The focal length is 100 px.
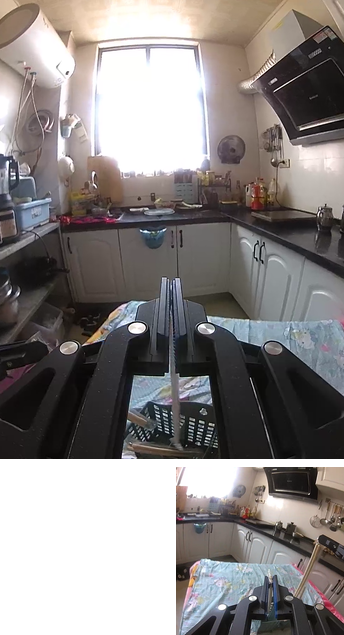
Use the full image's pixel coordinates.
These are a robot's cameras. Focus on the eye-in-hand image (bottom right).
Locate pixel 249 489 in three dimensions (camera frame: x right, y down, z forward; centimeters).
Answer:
(-26.5, -138.2, 189.4)

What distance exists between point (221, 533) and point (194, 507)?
2.575ft

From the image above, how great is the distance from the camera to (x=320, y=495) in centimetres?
100.0

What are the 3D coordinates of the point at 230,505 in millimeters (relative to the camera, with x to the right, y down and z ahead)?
(-594, -905, 1758)

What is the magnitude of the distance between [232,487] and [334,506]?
184.9cm

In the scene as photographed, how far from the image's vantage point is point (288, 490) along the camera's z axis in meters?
1.238

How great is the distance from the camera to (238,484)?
168.8 cm

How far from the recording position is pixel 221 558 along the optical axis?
156.6cm

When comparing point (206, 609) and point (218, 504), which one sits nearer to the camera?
point (206, 609)

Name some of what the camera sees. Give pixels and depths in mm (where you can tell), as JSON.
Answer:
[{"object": "chopsticks", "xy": [307, 572], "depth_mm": 184}, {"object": "light blue cartoon cloth", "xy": [231, 577], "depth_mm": 520}, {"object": "metal utensil", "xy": [269, 593]}]

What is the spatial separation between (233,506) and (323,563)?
184.6 centimetres

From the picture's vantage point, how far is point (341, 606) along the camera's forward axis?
1.729 ft

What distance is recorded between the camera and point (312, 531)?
118.0cm

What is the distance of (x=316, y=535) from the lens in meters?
1.149

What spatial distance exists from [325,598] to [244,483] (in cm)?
233.0

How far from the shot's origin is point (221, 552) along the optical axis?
1.573m

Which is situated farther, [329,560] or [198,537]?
[198,537]

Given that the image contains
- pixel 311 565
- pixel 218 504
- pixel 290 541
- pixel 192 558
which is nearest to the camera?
pixel 311 565
